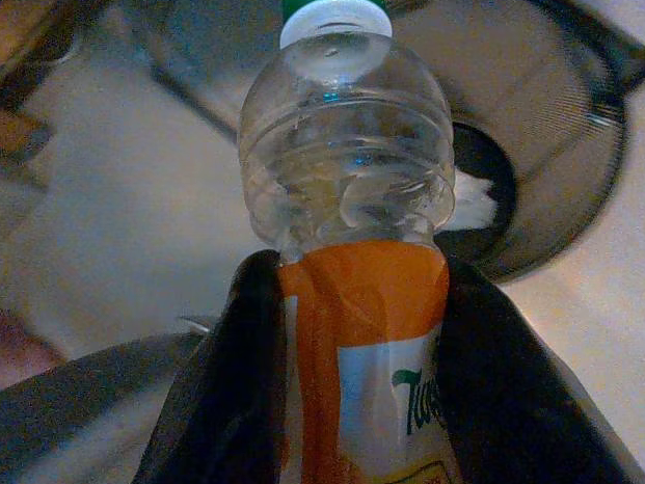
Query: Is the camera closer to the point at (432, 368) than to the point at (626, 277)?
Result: Yes.
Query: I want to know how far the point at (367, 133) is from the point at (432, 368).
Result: About 4.6 centimeters.
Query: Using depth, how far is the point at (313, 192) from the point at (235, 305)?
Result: About 2.6 centimeters.
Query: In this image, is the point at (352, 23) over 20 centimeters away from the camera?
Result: No.
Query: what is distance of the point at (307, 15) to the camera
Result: About 8.6 centimeters.
